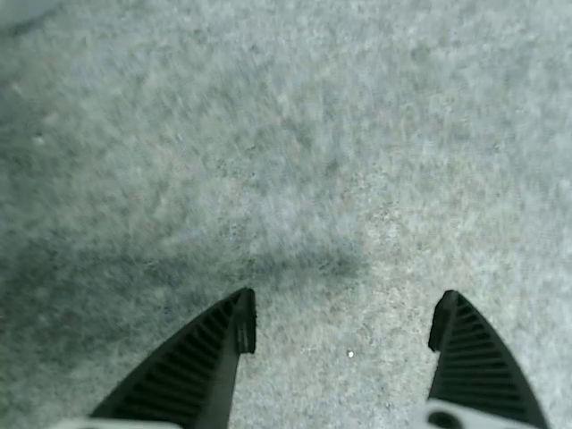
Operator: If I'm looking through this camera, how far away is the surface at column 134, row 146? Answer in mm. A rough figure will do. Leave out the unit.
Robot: 146
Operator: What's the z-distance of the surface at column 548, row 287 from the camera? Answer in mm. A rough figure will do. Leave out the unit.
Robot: 159
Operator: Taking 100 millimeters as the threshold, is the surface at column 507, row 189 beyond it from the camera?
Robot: Yes.
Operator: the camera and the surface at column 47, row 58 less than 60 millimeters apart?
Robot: No.
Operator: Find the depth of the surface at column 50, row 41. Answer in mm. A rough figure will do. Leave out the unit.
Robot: 147
